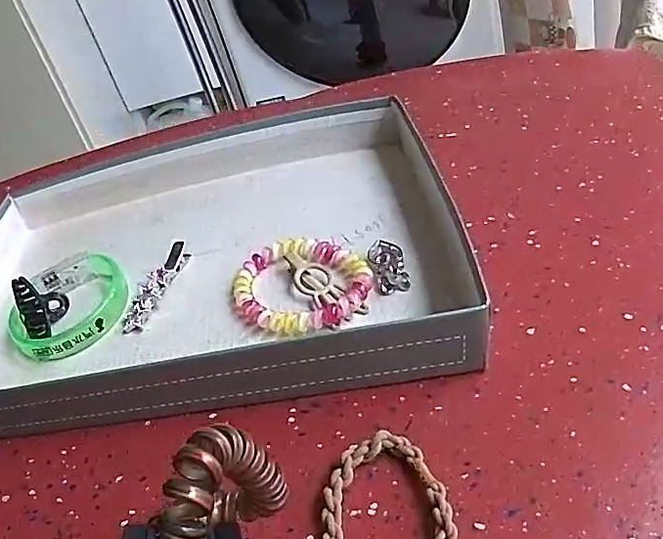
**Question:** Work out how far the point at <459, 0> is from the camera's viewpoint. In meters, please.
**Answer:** Its depth is about 1.192 meters.

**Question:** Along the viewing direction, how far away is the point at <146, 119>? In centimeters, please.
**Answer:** That's 134.7 centimeters.

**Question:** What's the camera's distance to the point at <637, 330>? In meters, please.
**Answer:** Its depth is about 0.257 meters.

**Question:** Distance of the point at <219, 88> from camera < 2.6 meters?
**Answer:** Yes

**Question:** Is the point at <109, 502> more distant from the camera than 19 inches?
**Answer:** No

